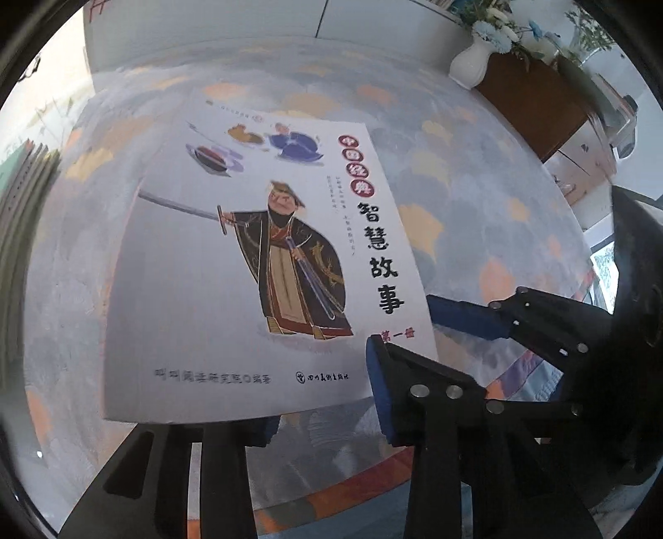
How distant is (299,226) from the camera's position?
0.15 m

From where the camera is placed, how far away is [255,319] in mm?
110

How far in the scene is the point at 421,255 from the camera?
171 millimetres

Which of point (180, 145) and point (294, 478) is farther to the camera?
point (180, 145)

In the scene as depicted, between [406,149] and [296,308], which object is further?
[406,149]

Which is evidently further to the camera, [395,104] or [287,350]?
[395,104]

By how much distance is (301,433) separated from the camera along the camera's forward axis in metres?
0.11

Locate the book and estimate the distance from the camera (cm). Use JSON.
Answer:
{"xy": [232, 290], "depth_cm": 11.1}

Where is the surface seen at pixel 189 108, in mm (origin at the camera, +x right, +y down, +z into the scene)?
(-125, -150, 166)

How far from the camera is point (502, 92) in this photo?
461 millimetres

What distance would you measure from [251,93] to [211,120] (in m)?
0.07

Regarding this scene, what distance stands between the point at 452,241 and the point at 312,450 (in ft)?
0.58

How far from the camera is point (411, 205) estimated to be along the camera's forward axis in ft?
0.62

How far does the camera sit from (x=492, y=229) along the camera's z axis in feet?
0.70

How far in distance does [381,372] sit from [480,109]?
592 mm

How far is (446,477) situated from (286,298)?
0.340ft

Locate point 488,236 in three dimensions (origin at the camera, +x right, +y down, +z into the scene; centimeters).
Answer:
(15.0, -3.8, 20.6)

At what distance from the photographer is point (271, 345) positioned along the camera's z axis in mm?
109
